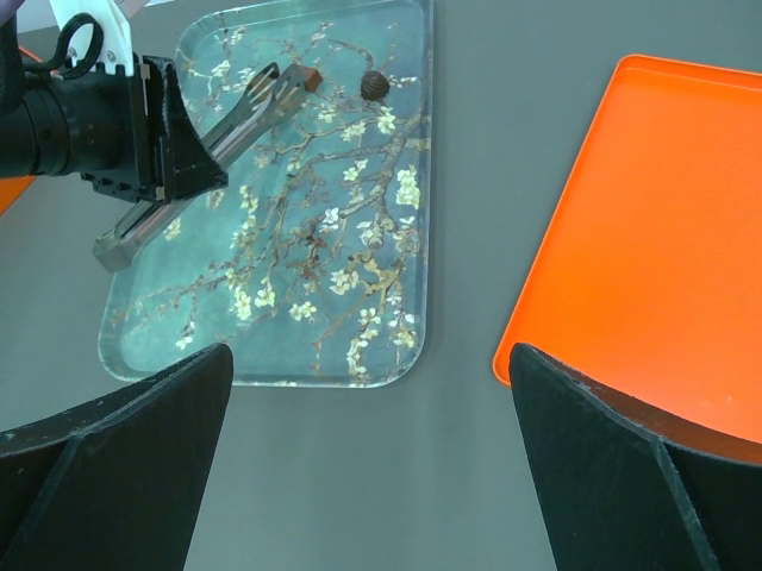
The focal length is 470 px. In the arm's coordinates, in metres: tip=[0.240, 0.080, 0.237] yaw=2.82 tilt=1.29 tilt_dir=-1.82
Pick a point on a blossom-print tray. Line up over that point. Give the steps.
Blossom-print tray: at (294, 267)
Where the gripper would land: (442, 431)
Error right in the picture ≈ -0.127 m
Error up in the picture ≈ 0.146 m
Picture right, in the arm's axes = (cos(yaw), sin(yaw)) = (cos(2.82), sin(2.82)) = (-0.949, 0.316)
Picture up, in the arm's axes = (-sin(yaw), cos(yaw)) = (-0.316, -0.949)
Move = error right * picture right + error up * picture up = -0.127 * (-0.949, 0.316) + 0.146 * (-0.316, -0.949) = (0.074, -0.179) m
Goal = tip + move = (0.240, 0.080) + (0.074, -0.179) = (0.314, -0.099) m
Length of the move = sqrt(0.074^2 + (-0.179)^2) = 0.194 m
Lined up before moving (within 0.02 m)? 0.194 >= 0.02, so no
